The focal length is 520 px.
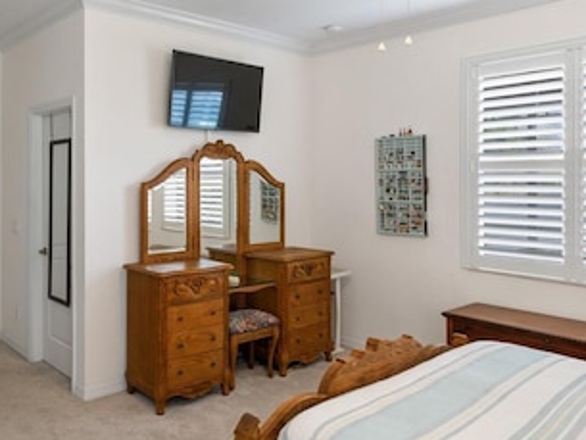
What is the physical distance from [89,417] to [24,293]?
4.86 feet

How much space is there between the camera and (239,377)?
13.2 ft

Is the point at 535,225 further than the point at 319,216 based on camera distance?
No

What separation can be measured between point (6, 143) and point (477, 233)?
387cm

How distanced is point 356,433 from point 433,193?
9.66 feet

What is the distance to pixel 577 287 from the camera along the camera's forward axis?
3.82 m

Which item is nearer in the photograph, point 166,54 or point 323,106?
point 166,54

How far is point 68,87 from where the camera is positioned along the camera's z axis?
3345mm

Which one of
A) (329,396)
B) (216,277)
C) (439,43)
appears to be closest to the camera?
(329,396)

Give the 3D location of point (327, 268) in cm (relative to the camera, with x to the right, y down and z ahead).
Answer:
(23, 39, 450)

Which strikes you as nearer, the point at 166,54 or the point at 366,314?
the point at 166,54

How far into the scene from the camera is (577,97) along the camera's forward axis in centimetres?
373

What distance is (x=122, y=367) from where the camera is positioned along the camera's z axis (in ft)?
11.7

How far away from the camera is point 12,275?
4.17 m

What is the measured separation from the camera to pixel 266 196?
14.9ft

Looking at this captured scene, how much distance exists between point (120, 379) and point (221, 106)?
2.18 m

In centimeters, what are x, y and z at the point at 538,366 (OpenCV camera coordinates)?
(96, 59, 246)

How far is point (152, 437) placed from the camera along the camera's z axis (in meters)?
2.97

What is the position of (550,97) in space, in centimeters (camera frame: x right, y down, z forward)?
(162, -82, 384)

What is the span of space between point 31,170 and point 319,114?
266cm

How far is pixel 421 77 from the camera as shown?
14.3 feet

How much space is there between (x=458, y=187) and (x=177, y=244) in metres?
2.14

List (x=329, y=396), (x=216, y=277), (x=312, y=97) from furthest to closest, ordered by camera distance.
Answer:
(x=312, y=97) → (x=216, y=277) → (x=329, y=396)
